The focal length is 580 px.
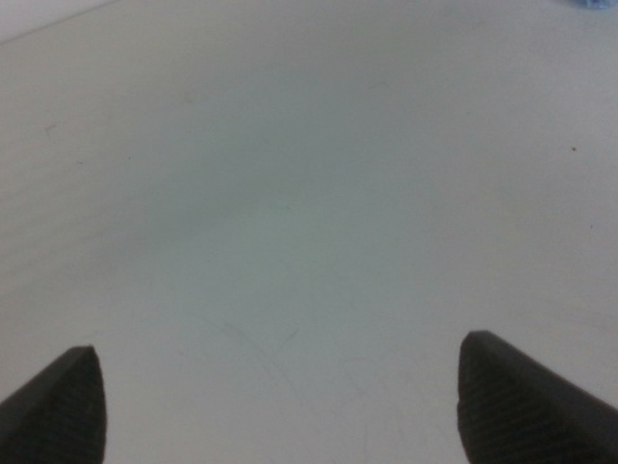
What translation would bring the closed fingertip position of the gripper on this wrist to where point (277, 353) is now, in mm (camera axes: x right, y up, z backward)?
(-16, -48, -259)

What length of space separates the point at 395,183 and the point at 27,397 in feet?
1.245

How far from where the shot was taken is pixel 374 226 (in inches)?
16.87

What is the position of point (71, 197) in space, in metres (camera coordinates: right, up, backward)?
(-0.184, 0.027, -0.443)

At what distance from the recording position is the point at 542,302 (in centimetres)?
39.7

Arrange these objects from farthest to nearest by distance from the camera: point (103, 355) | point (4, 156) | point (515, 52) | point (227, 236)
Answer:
point (515, 52) → point (4, 156) → point (227, 236) → point (103, 355)

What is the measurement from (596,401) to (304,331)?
0.300 m

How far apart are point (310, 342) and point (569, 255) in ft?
0.616

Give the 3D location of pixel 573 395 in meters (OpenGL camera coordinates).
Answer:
(0.041, -0.025, -0.093)

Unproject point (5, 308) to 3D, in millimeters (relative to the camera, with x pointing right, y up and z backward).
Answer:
(-211, -54, -395)

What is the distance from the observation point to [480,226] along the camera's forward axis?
428mm

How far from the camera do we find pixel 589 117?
477 millimetres

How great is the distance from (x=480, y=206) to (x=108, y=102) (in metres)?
0.317

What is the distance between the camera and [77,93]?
0.499 meters

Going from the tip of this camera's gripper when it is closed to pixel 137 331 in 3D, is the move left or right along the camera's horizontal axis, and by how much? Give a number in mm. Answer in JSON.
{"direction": "left", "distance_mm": 111}

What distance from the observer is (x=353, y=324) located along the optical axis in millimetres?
389

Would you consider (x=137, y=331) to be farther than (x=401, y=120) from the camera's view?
No

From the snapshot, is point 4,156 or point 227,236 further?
point 4,156

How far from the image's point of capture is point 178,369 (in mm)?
373

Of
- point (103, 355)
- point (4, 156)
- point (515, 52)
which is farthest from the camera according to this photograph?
point (515, 52)

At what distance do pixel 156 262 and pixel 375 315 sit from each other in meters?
0.159

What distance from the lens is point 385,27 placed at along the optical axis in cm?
53.4

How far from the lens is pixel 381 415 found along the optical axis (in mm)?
359

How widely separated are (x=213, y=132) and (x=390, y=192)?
153 mm

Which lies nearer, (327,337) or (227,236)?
(327,337)

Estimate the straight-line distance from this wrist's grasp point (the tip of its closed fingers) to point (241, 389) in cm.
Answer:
25.9

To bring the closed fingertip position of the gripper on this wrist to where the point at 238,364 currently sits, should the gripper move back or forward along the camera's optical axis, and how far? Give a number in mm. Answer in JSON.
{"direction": "forward", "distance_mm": 256}
